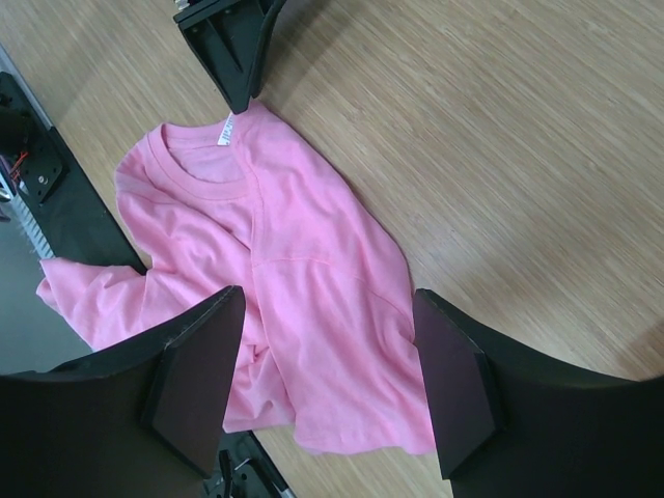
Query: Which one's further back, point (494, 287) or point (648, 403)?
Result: point (494, 287)
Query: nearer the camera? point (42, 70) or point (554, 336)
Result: point (554, 336)
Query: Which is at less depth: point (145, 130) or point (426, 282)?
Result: point (426, 282)
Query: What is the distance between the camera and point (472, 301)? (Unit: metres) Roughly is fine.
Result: 0.31
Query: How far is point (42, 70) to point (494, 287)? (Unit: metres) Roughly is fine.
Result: 0.62
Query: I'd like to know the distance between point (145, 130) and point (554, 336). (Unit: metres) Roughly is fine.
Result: 0.45
